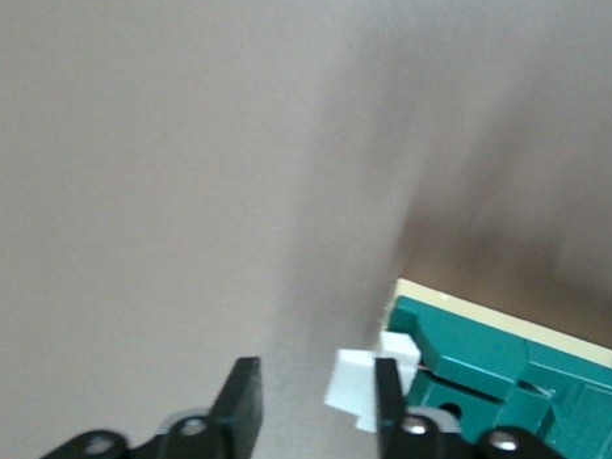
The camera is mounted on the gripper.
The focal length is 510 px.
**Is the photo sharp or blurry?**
The photo looks somewhat soft and blurry.

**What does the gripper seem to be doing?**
Reaching near a small white object

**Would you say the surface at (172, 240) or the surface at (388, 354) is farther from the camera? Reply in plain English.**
Of the two, the surface at (172, 240) and the surface at (388, 354), the farther is the surface at (172, 240).

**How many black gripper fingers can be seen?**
Two black gripper fingers can be seen.

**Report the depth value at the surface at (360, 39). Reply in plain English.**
The distance between the lens and the surface at (360, 39) is 188 mm.

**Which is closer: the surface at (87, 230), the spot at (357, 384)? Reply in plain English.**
From the camera's viewpoint, the closer of the surface at (87, 230) and the spot at (357, 384) is the spot at (357, 384).

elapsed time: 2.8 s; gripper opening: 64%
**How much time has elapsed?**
The elapsed time is 2.8 s.

